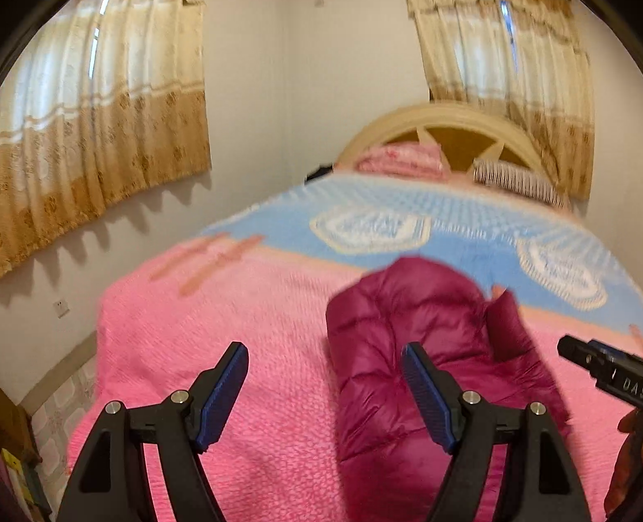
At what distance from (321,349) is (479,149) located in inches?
71.22

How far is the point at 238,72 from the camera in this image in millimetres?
1413

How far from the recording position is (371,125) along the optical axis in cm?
173.7

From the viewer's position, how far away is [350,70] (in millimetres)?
1620

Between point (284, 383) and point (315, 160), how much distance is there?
212.3cm

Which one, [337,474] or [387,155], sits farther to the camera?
[387,155]

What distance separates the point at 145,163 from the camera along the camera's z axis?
101.7 centimetres

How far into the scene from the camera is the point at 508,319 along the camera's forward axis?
20.7 cm

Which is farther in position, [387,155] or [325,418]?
[387,155]

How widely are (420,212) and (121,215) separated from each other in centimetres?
140.2

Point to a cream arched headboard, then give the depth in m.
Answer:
[445, 118], 1.442 m

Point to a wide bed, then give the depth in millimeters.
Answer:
[247,324], 349 millimeters

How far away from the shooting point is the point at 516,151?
1.261 m

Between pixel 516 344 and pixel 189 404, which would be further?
pixel 516 344

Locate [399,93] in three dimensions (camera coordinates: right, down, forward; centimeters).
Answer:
(58.1, -127.3, 155.2)

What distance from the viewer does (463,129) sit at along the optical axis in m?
1.408

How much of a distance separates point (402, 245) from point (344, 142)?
1.667 m

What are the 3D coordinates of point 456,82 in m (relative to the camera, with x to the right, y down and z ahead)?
(0.952, -1.306, 1.289)

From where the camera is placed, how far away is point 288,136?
2137mm
